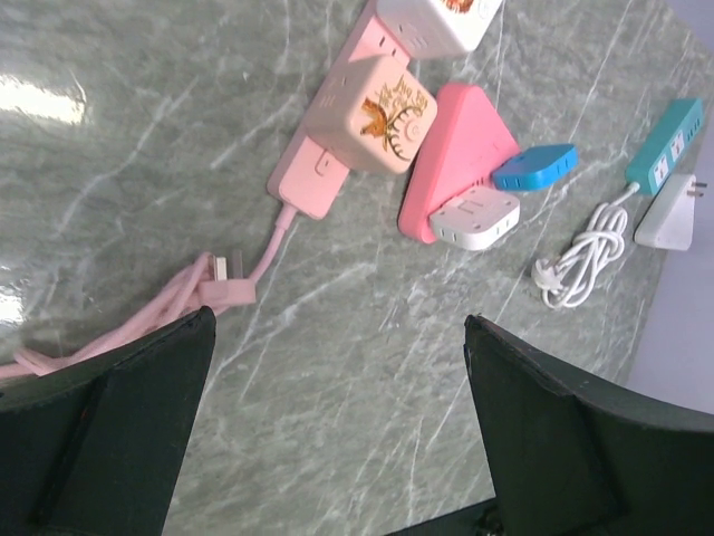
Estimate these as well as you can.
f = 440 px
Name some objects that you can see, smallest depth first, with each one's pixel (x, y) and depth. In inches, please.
- white plug adapter: [427, 29]; 11.3 in
- pink power strip: [307, 176]; 12.2 in
- white plug adapter: [473, 220]; 13.6 in
- blue plug adapter: [534, 169]; 14.4 in
- pink power strip: [469, 140]; 14.5 in
- blue plug adapter: [683, 120]; 24.0 in
- white plug adapter: [668, 223]; 25.7 in

